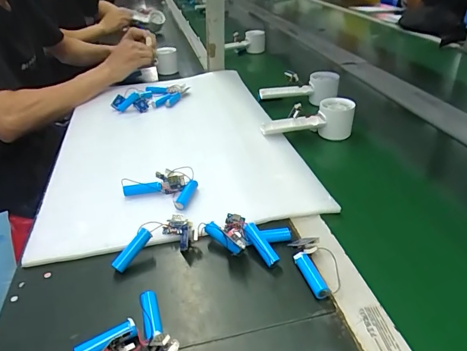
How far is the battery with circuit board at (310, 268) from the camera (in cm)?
37.3
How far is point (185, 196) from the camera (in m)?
0.469
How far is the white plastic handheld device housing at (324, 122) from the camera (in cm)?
62.9
